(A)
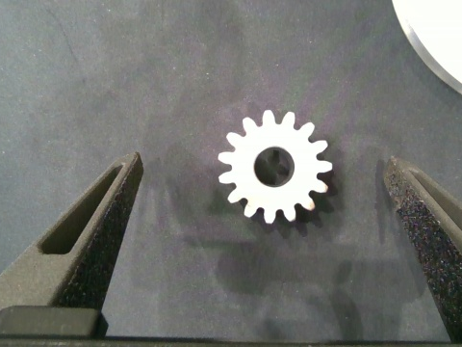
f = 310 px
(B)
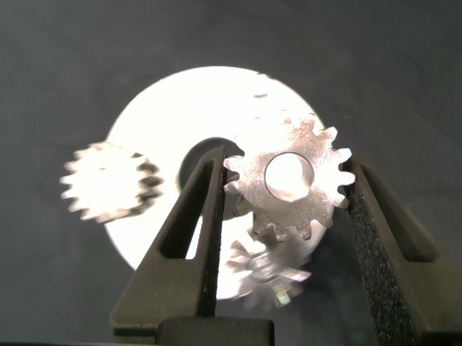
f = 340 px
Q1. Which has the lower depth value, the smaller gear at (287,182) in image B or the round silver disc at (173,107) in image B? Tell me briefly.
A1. Should be the smaller gear.

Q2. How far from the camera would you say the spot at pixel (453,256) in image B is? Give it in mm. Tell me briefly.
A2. 194 mm from the camera.

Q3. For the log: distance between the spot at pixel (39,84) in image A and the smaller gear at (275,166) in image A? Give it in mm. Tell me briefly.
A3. My estimate is 122 mm.

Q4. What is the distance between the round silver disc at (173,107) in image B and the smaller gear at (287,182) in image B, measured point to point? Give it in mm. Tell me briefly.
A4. Somewhere around 132 mm.

